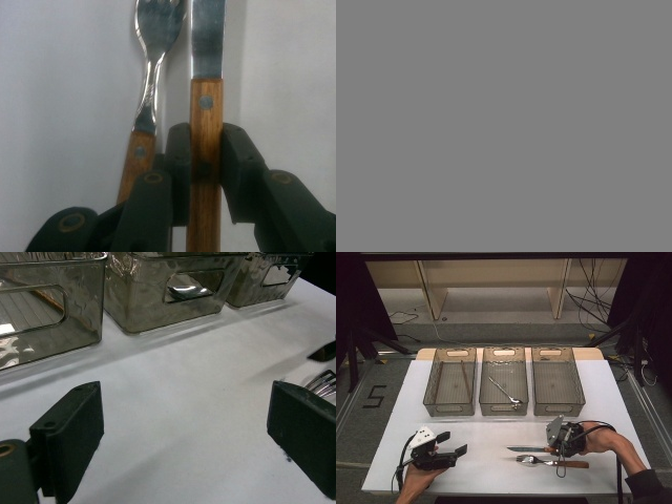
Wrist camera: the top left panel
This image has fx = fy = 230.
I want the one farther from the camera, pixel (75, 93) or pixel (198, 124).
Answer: pixel (75, 93)
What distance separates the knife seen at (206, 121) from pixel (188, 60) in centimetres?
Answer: 5.3 cm
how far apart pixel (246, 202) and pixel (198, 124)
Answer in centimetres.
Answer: 3.3 cm
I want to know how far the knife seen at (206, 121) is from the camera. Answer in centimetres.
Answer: 8.9 cm
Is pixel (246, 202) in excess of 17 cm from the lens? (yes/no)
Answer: no
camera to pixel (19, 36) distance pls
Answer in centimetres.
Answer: 12.6 cm
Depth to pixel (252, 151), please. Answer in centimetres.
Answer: 7.6 cm
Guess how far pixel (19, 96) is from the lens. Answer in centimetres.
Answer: 12.7 cm
